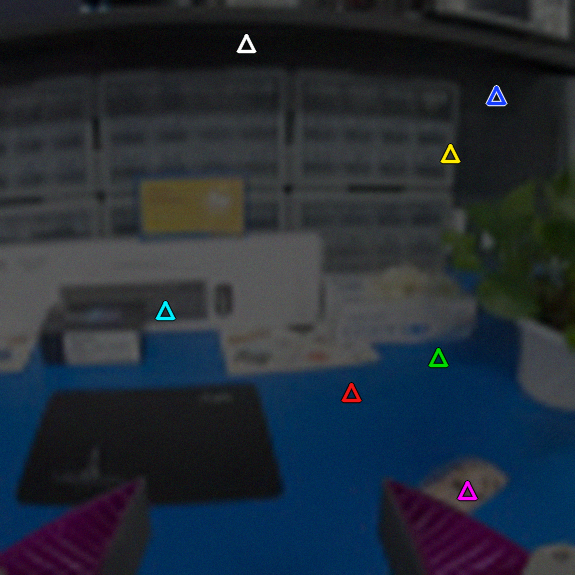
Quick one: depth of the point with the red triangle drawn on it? about 0.626 meters
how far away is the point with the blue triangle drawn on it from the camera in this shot about 0.948 meters
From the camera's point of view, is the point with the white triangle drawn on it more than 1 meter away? no
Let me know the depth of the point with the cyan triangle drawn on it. about 0.750 meters
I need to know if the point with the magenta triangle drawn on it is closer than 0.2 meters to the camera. no
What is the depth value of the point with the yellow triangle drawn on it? about 0.817 meters
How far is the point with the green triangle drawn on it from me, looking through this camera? about 0.707 meters
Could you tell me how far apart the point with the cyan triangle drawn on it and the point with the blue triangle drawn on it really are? about 0.786 meters
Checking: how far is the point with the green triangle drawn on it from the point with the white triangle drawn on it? about 0.620 meters
